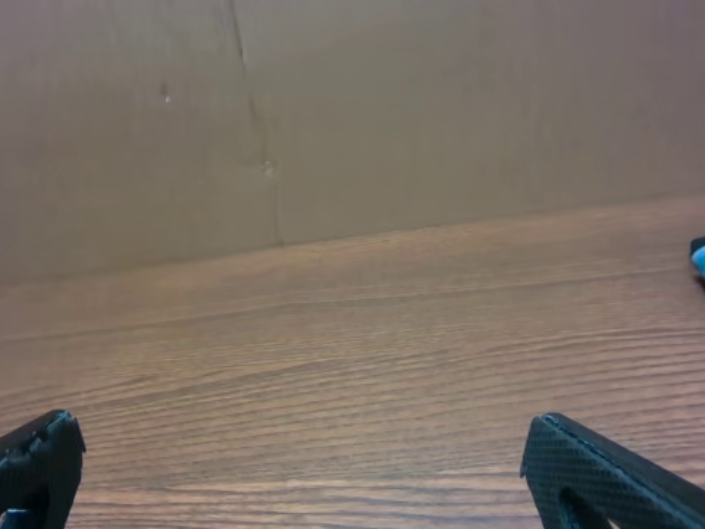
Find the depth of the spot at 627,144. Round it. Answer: 59 cm
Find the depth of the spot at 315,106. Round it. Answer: 55 cm
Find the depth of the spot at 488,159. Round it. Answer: 59 cm
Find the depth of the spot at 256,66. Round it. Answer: 53 cm
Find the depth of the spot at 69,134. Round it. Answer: 56 cm
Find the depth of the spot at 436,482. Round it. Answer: 29 cm
